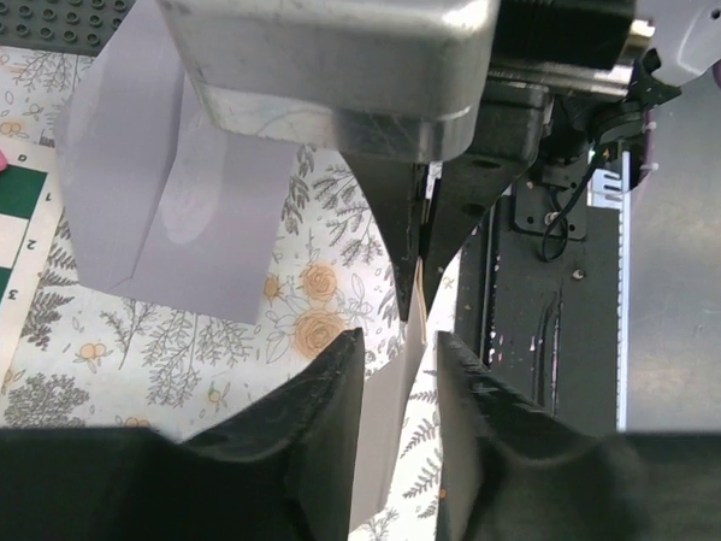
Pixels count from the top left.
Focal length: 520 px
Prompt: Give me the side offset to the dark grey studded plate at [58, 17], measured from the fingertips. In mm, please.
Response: Maybe 265 mm to the left.

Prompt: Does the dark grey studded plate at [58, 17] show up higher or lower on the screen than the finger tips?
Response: In the photo, the dark grey studded plate at [58, 17] appears higher than the finger tips.

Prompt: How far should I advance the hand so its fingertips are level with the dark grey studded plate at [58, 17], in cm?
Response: Estimated 32.6 cm.

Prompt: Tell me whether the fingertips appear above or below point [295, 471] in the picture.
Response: The fingertips appear above point [295, 471] in the picture.

